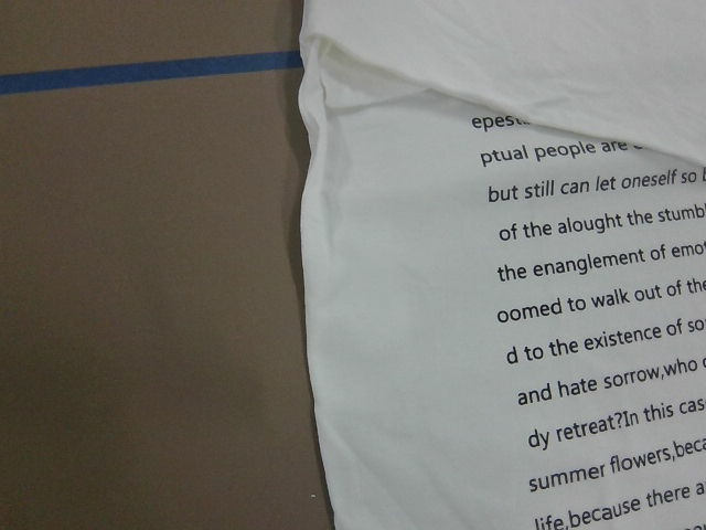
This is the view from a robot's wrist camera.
Euclidean distance the shirt at column 441, row 332 to pixel column 430, row 209	2.7 in.
